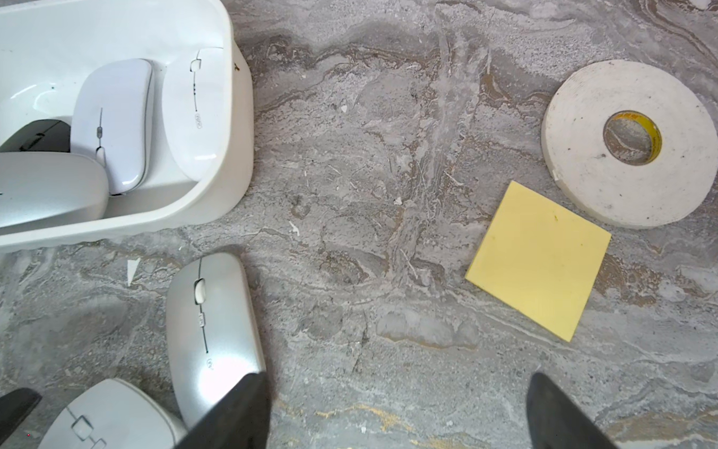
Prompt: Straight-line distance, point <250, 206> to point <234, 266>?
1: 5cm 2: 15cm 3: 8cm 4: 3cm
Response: 1

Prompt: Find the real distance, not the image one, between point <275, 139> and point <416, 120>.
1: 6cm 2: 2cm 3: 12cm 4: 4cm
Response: 3

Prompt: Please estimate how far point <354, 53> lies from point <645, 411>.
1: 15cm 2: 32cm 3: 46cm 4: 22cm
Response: 2

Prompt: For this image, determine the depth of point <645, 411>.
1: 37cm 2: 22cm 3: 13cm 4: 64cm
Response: 2

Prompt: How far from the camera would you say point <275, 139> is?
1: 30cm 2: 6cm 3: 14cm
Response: 1

